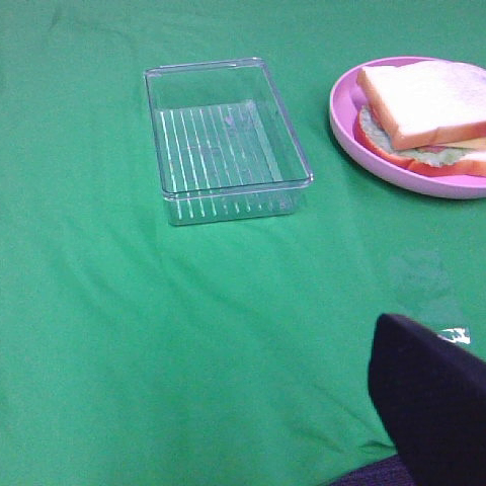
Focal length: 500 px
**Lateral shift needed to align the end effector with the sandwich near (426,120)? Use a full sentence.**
The left-right offset of the sandwich near (426,120) with respect to the end effector is 25 centimeters to the right.

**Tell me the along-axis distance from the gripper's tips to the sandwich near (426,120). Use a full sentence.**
The forward offset of the sandwich near (426,120) from the gripper's fingertips along the gripper's axis is 37 centimeters.

